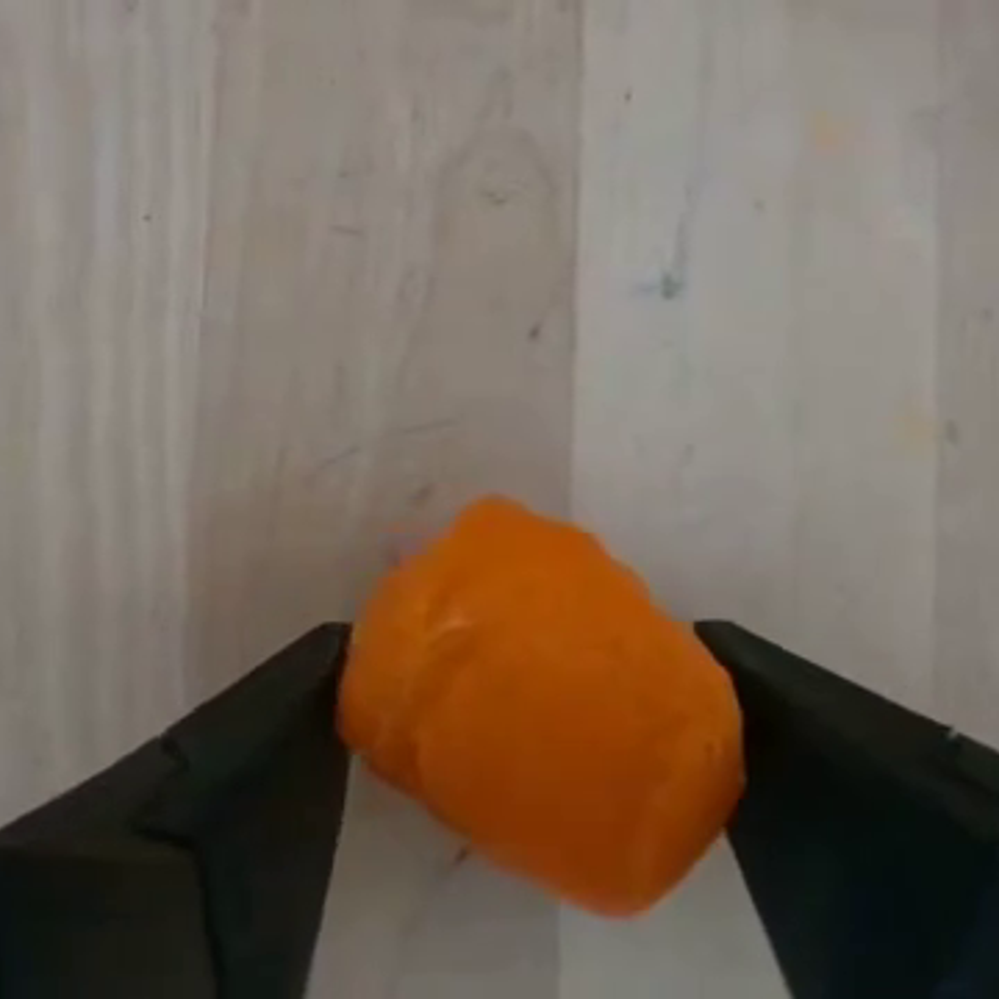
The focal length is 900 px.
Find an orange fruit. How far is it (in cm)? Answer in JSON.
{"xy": [548, 700], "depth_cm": 8.0}
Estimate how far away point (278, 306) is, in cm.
11.8
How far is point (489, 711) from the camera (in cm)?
8.0
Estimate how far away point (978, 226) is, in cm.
11.9
